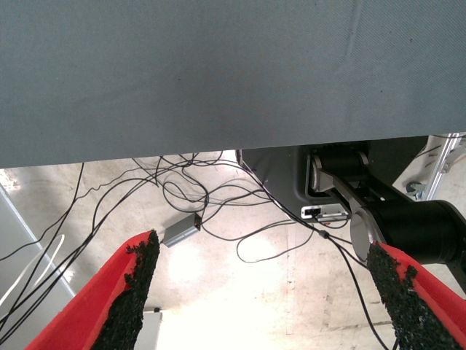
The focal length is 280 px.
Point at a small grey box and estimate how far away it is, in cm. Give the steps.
Location: (180, 230)
Endpoints: (176, 222), (185, 238)
Span in pixels = sqrt((185 - 176)^2 + (238 - 222)^2) = 18 px
Physical span: about 9.7 cm
Depth = focal length * physical span / span in pixels = 280 * 9.7 / 18 = 150.9 cm
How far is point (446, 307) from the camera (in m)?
0.066
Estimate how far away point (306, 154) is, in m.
0.902
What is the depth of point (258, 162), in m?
0.919
